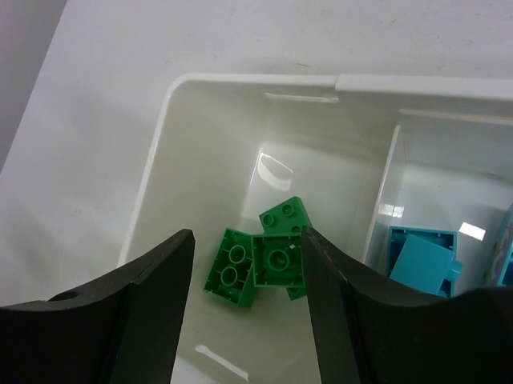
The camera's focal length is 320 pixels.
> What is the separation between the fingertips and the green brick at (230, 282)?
approx. 0.083 meters
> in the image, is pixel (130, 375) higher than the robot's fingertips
no
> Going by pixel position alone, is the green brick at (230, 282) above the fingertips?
no
